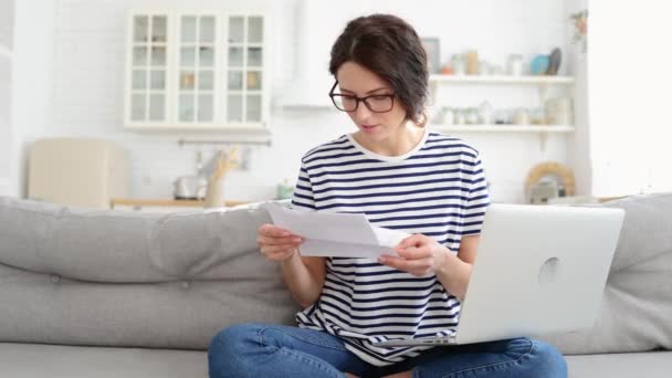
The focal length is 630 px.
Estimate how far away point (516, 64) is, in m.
4.938
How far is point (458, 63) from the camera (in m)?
4.949
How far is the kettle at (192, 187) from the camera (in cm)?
476.6
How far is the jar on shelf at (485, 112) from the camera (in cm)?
497.1
